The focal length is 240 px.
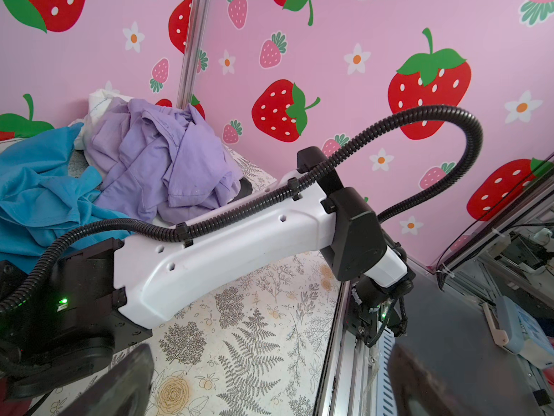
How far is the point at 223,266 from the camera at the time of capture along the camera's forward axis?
187mm

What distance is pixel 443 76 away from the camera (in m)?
0.568

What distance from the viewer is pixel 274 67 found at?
0.695m

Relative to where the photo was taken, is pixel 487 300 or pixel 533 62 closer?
pixel 533 62

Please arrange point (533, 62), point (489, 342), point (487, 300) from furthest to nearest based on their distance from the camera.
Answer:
point (487, 300) > point (489, 342) > point (533, 62)

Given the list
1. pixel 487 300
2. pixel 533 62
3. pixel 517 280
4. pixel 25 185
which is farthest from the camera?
pixel 517 280

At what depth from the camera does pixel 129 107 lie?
1.503 feet

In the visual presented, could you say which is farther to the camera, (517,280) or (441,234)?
(517,280)

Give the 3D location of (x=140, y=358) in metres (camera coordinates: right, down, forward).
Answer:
(-0.049, 0.051, 0.083)

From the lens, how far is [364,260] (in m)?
0.210

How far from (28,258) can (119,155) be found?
0.195m

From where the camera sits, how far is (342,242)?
0.195 metres

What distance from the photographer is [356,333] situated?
462mm

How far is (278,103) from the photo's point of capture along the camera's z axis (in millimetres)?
730

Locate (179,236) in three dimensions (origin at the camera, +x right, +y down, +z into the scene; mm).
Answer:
(-76, 21, 183)

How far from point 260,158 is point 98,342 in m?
0.710

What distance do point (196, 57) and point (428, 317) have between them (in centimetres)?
94.9

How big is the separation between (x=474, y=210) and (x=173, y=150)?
0.765 metres

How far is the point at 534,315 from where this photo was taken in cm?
91.0

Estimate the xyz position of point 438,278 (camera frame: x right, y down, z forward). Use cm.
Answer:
(49.0, 20.0, 72.4)

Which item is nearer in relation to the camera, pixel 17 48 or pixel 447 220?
pixel 17 48

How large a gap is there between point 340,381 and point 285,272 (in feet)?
0.663

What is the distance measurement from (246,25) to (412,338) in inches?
33.18
